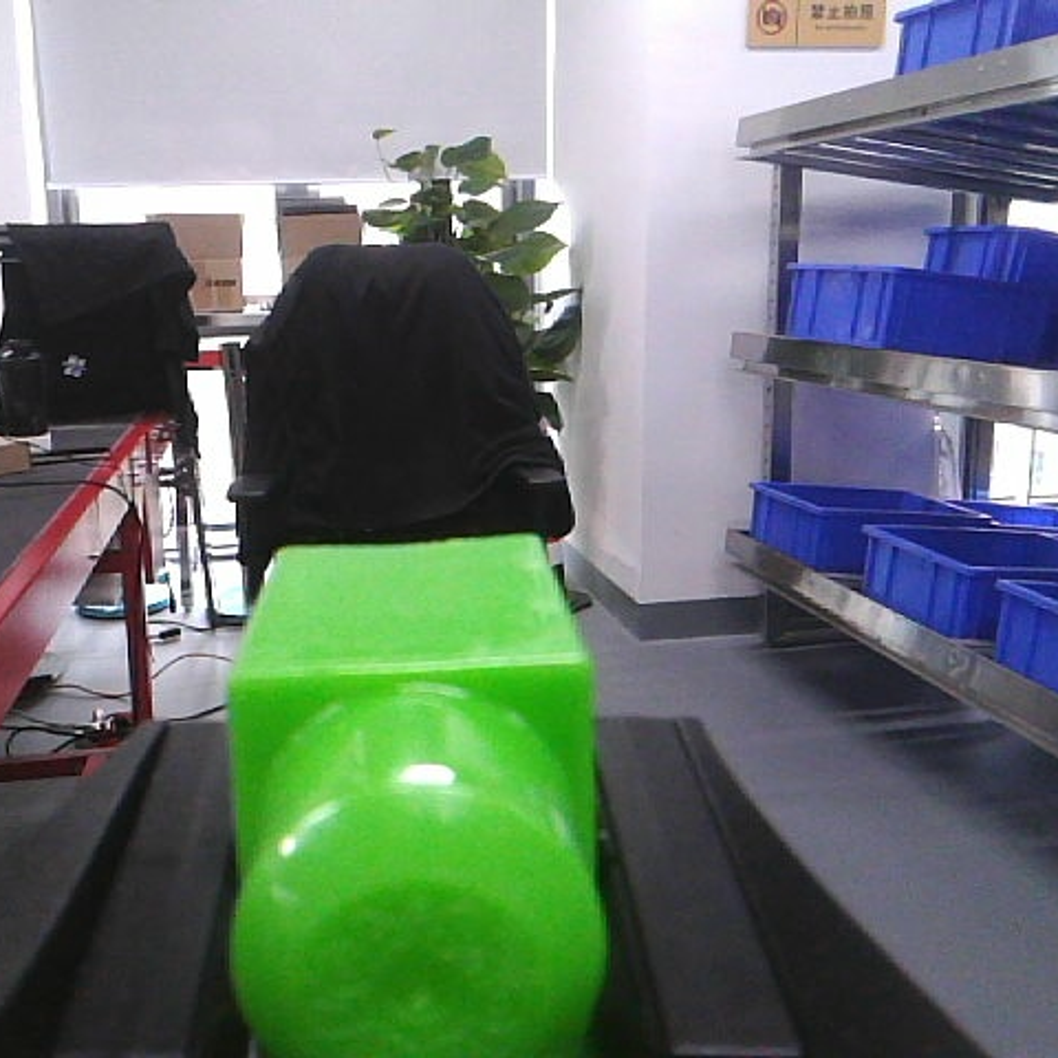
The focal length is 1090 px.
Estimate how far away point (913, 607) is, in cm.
220.6
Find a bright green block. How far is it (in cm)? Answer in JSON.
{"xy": [419, 920], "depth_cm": 7.7}
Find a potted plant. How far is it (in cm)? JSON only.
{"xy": [450, 210], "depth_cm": 325.5}
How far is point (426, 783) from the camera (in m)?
0.079
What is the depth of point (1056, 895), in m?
1.876
